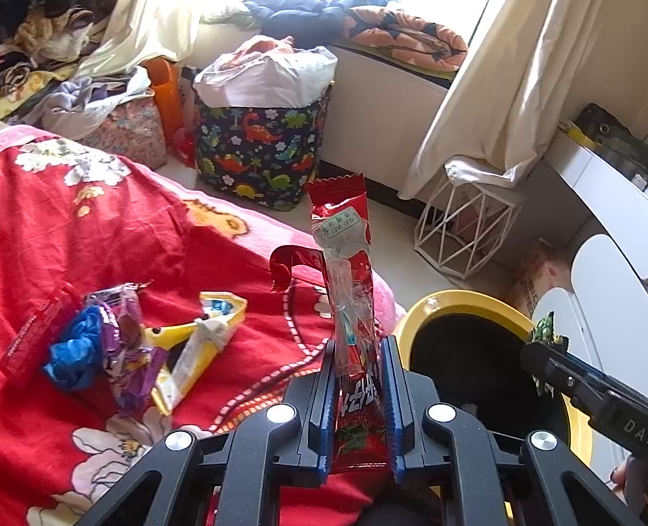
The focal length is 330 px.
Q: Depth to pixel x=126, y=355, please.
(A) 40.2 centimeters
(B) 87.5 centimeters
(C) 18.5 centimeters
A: (C) 18.5 centimeters
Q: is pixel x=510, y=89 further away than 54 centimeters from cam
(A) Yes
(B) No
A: (A) Yes
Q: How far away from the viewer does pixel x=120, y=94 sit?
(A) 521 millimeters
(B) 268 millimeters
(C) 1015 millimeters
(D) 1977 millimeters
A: (C) 1015 millimeters
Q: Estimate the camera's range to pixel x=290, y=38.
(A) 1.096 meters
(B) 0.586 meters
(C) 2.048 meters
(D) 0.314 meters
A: (A) 1.096 meters
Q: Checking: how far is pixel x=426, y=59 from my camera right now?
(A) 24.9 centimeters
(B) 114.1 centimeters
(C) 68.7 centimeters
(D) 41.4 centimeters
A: (B) 114.1 centimeters
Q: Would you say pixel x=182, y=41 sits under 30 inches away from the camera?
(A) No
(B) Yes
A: (A) No
